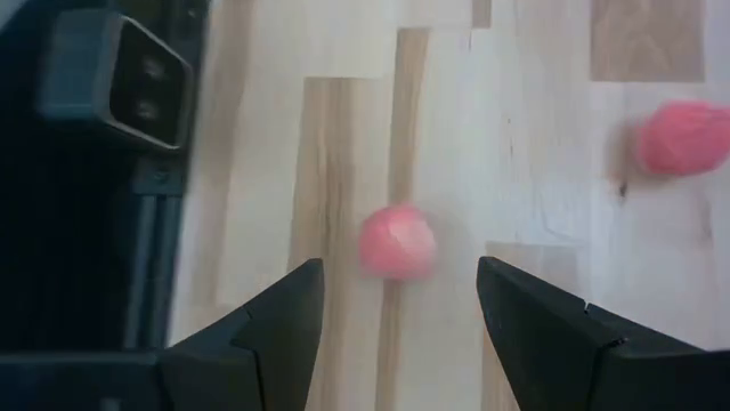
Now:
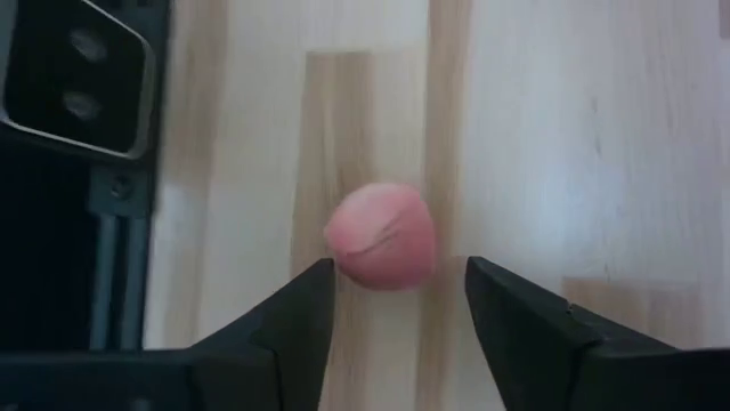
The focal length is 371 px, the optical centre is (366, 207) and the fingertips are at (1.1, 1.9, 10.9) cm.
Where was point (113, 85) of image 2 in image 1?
[166, 95]
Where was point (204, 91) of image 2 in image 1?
[227, 101]
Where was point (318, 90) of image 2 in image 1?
[314, 106]
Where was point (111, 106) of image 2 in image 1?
[163, 109]
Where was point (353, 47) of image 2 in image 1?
[340, 76]
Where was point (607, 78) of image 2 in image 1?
[518, 104]
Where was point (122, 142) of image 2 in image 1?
[170, 137]
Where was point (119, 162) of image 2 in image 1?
[166, 152]
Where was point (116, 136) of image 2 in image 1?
[166, 132]
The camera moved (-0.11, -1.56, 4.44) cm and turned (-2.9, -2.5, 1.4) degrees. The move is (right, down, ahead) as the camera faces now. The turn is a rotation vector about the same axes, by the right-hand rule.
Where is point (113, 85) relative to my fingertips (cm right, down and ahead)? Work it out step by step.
Match in image 1: (166, 95)
Lens distortion: small
Corrected for the turn = (166, 95) rotated by (2.9, 2.5, -1.4) degrees = (181, 82)
Parallax in x = 181 − 113 = 68 px
Pixels from centre = 181 − 366 = -185 px
Depth = (focal length × move right − pixels from centre × move ahead) ÷ parallax = (371 × (-0.11) − (-185) × 4.44) ÷ 68 = (-40.81 − (-821.4)) ÷ 68 = 780.59 ÷ 68 = 11.5 cm
Right of the camera = (x − centre x) × depth ÷ focal length = (113 − 366) × 11.5 ÷ 371 = -7.8 cm
Down from the camera = (y − centre y) × depth ÷ focal length = (85 − 207) × 11.5 ÷ 371 = -3.8 cm
Offset = (right, down, depth) − fingertips = (-7.8, -3.8, 11.5) − (1.1, 1.9, 10.9) = (-8.9, -5.7, 0.6) cm
Between the fingers? no
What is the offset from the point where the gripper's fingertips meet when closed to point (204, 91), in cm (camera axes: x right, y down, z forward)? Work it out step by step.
Match in image 1: (227, 101)
Lens distortion: small
Corrected for the turn = (227, 101) rotated by (2.9, 2.5, -1.4) degrees = (240, 85)
Parallax in x = 240 − 204 = 36 px
Pixels from centre = 240 − 366 = -126 px
Depth = (focal length × move right − pixels from centre × move ahead) ÷ parallax = (371 × (-0.11) − (-126) × 4.44) ÷ 36 = (-40.81 − (-559.44)) ÷ 36 = 518.63 ÷ 36 = 14.4 cm
Right of the camera = (x − centre x) × depth ÷ focal length = (204 − 366) × 14.4 ÷ 371 = -6.3 cm
Down from the camera = (y − centre y) × depth ÷ focal length = (91 − 207) × 14.4 ÷ 371 = -4.5 cm
Offset = (right, down, depth) − fingertips = (-6.3, -4.5, 14.4) − (1.1, 1.9, 10.9) = (-7.4, -6.4, 3.5) cm
Between the fingers? no
